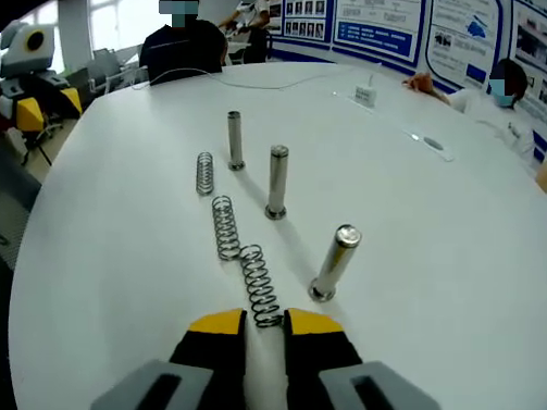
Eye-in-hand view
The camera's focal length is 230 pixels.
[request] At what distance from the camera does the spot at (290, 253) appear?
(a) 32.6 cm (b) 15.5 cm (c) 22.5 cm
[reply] (b)
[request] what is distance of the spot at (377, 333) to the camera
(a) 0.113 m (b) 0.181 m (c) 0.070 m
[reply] (a)
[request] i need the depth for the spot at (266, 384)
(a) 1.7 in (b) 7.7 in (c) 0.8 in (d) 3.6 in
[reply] (d)
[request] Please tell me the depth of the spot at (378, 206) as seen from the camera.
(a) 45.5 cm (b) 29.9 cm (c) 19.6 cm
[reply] (c)
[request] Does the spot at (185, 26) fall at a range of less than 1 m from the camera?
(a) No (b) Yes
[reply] (b)
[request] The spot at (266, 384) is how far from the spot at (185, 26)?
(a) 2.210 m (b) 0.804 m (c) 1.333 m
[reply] (b)
